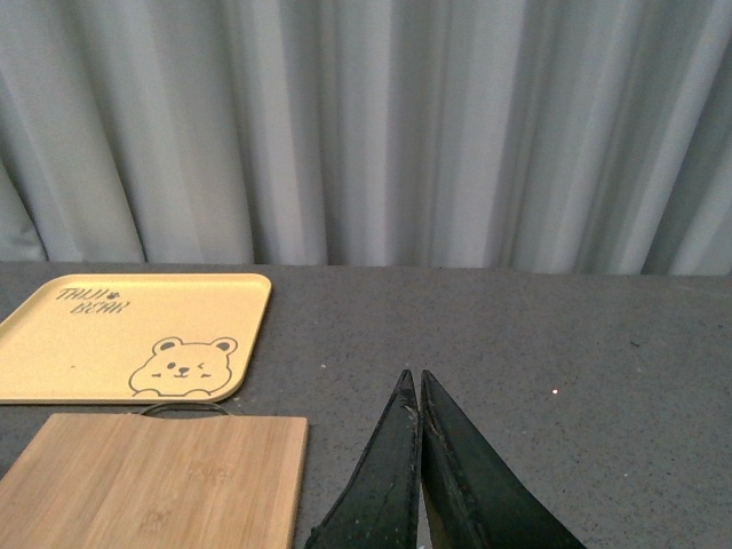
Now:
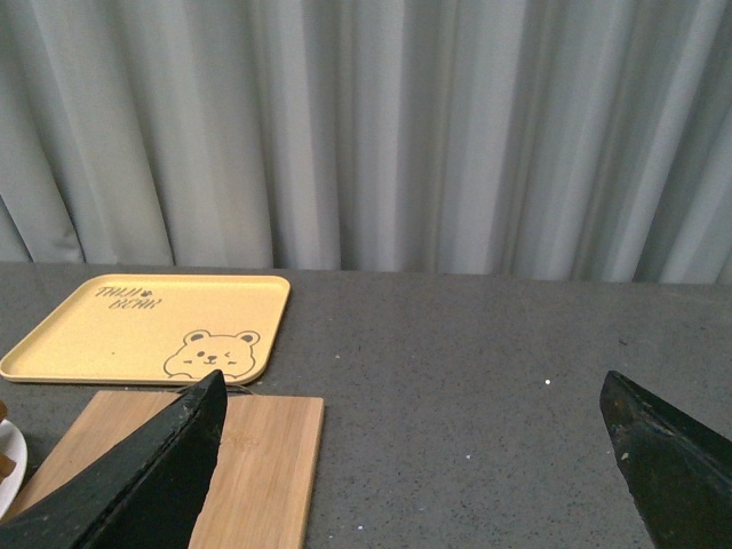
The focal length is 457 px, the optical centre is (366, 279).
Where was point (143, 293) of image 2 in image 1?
[109, 295]
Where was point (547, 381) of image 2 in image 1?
[554, 391]
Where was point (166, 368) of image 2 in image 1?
[131, 384]
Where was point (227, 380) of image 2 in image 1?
[199, 398]
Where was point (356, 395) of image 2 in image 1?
[343, 411]
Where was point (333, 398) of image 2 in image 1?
[318, 415]
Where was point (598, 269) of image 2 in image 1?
[604, 260]
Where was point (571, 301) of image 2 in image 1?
[576, 297]
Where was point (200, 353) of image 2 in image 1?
[171, 365]
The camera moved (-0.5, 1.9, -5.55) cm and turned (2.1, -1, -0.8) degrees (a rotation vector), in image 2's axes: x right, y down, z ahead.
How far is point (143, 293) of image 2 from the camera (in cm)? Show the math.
In image 1: (109, 295)
Lens distortion: small
Corrected for the turn = (109, 295) rotated by (-2.1, 1, 0.8) degrees = (119, 308)
Disparity in x = 119 - 143 = -24 px
Pixels from centre = 119 - 366 = -247 px
Depth = (focal length · move right - pixels from centre · move ahead) / disparity = (457 · (-0.5) - (-247) · (-5.55)) / (-24) = (-228.5 - 1370.85) / (-24) = -1599.35 / (-24) = 66.6 cm
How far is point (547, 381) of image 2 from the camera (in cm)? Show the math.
In image 1: (554, 391)
Lens distortion: small
Corrected for the turn = (554, 391) rotated by (-2.1, 1, 0.8) degrees = (564, 413)
Disparity in y = 413 - 381 = 32 px
Pixels from centre = 413 - 279 = 134 px
Depth = (focal length · move down - pixels from centre · move ahead) / disparity = (457 · 1.9 - 134 · (-5.55)) / 32 = (868.3 - (-743.7)) / 32 = 1612 / 32 = 50.4 cm
